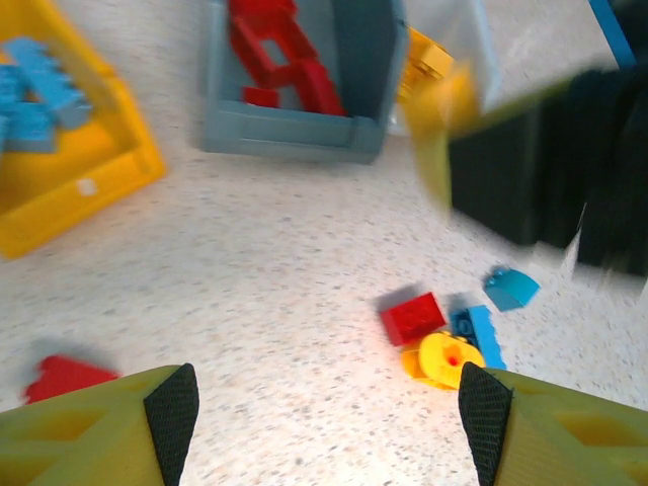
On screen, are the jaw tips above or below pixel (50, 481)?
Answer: above
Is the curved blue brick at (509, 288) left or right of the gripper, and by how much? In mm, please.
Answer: 170 millimetres right
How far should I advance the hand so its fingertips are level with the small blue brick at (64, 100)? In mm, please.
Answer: 230 millimetres
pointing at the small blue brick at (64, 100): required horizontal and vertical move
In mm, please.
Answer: 196 millimetres left and 36 millimetres up
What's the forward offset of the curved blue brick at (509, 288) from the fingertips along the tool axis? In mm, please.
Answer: 248 millimetres
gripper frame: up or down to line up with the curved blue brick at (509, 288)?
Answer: down
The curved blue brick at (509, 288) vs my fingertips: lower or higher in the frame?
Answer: higher
